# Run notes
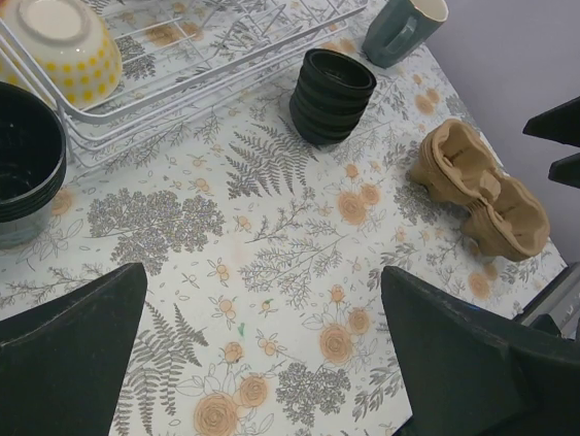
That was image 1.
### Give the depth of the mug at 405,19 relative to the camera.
approx. 57.6 cm

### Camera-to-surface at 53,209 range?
approx. 34.5 cm

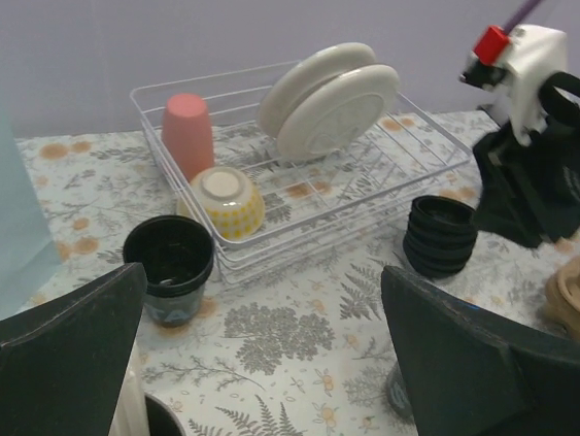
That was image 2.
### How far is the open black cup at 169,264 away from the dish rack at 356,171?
approx. 38.0 cm

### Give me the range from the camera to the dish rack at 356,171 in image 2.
approx. 69.9 cm

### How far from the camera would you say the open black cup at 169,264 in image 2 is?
approx. 44.3 cm

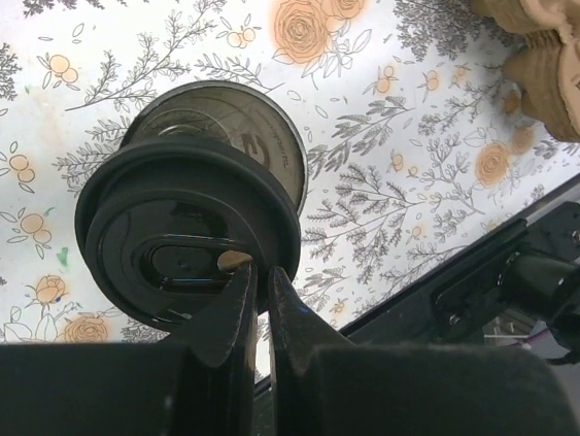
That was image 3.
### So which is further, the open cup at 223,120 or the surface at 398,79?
the surface at 398,79

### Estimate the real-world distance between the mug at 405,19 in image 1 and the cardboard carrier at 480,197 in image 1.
approx. 26.8 cm

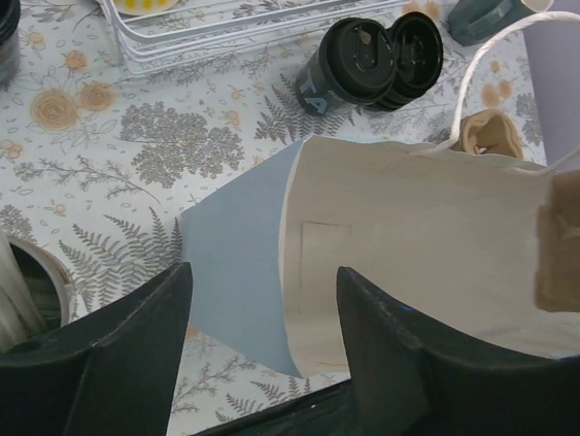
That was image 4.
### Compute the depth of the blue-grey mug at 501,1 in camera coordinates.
approx. 53.9 cm

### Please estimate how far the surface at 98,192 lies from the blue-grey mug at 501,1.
approx. 54.7 cm

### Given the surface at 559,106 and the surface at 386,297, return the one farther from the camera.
the surface at 559,106

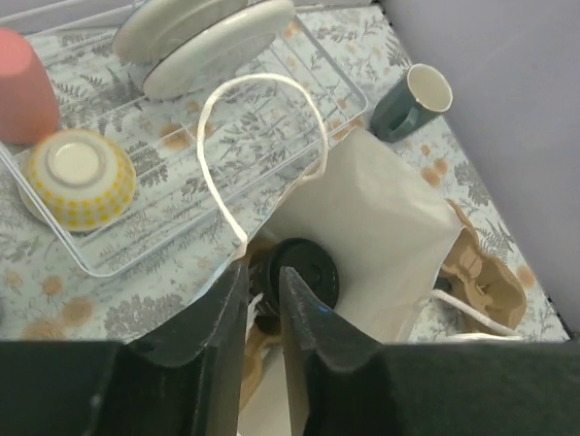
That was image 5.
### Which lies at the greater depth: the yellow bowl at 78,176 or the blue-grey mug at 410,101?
the blue-grey mug

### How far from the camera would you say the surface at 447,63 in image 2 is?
approx. 82.1 cm

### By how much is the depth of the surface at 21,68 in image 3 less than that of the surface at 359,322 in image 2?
29.1 cm

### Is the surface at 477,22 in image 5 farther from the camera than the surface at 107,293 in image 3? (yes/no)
yes

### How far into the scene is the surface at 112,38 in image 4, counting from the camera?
approx. 40.0 cm

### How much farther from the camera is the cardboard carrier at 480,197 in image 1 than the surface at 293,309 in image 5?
44.8 cm

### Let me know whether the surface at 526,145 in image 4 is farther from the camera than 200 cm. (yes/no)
no

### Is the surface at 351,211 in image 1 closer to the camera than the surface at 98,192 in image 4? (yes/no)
no

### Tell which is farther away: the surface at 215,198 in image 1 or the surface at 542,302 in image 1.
the surface at 542,302 in image 1

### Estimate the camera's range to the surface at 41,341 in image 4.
approx. 7.4 cm

